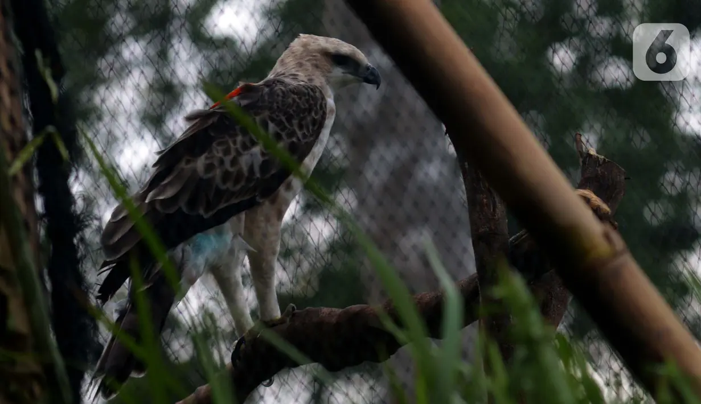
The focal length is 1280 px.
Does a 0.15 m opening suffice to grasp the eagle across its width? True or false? false
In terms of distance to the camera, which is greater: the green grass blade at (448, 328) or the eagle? the eagle
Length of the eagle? 0.67 m
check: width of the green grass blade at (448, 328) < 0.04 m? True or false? true
